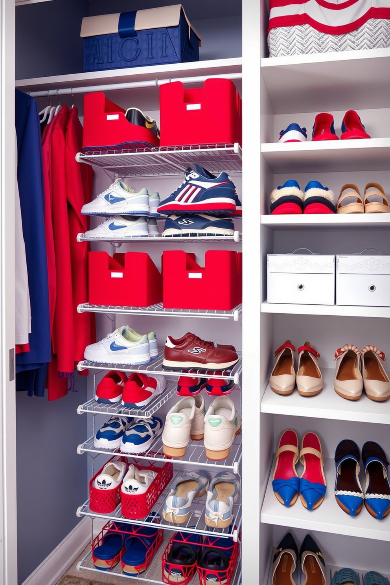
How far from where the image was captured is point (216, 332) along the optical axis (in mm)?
2217

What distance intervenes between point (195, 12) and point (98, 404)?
190cm

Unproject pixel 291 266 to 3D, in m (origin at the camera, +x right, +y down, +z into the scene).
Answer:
(0.34, -0.09, 1.61)

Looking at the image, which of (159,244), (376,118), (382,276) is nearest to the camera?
(382,276)

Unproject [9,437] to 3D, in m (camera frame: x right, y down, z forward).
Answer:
(-0.58, 0.45, 1.42)

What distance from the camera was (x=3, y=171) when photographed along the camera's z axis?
1388mm

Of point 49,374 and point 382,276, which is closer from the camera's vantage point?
point 382,276

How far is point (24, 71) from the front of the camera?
1.95 meters

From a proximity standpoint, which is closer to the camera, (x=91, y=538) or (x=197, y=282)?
(x=197, y=282)

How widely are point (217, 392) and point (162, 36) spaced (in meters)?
1.45

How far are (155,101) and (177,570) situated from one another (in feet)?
6.79

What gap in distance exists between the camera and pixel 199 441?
2.26m

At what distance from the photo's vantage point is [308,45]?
61.6 inches

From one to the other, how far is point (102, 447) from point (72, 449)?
42 centimetres

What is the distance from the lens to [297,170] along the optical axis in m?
1.90

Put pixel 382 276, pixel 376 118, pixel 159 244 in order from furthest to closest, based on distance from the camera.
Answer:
1. pixel 159 244
2. pixel 376 118
3. pixel 382 276

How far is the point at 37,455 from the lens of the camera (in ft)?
6.67

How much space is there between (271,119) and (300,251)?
57 centimetres

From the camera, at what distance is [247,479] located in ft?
5.27

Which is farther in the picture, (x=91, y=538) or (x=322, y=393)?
(x=91, y=538)

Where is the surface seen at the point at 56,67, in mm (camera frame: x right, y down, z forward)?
(-654, -1064, 2160)

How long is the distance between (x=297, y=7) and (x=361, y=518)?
177 cm

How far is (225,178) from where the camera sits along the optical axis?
5.62ft
